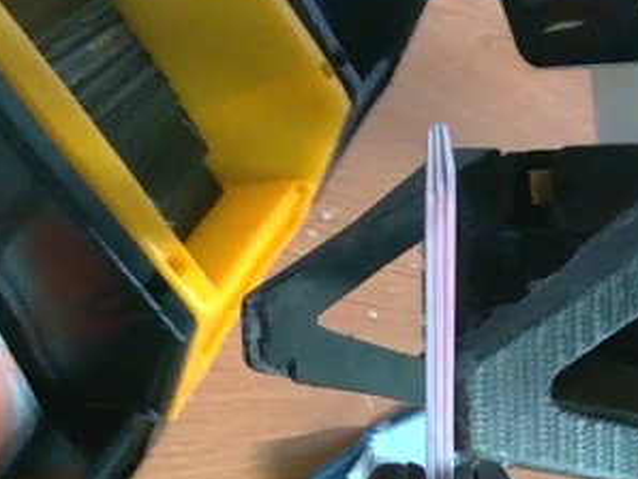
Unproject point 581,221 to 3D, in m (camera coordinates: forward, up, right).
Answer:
(0.183, 0.004, 0.059)

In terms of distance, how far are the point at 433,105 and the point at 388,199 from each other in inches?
14.87

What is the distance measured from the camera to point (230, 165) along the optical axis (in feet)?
1.157

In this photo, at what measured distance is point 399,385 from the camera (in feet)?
0.612

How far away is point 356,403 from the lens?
0.422m

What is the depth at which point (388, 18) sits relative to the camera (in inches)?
16.47

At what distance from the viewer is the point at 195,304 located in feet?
0.786

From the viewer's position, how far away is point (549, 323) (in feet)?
0.389

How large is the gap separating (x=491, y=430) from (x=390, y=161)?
384 mm

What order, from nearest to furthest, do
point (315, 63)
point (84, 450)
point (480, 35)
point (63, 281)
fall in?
point (63, 281)
point (84, 450)
point (315, 63)
point (480, 35)

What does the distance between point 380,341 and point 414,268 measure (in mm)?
61

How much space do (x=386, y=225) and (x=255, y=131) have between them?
168 mm

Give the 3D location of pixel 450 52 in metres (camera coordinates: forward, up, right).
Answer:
(0.588, 0.134, 0.094)

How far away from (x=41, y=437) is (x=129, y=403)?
1.19 inches

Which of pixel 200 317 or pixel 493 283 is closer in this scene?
pixel 493 283

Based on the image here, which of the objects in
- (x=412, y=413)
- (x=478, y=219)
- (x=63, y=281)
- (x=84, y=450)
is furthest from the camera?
(x=412, y=413)

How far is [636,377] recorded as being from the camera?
0.495ft

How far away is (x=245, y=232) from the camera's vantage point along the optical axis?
326 millimetres

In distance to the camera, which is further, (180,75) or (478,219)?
(180,75)

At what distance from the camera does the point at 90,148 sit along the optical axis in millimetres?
220

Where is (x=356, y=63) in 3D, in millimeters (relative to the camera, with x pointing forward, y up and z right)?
(422, 89, 20)

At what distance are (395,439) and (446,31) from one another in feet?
0.987
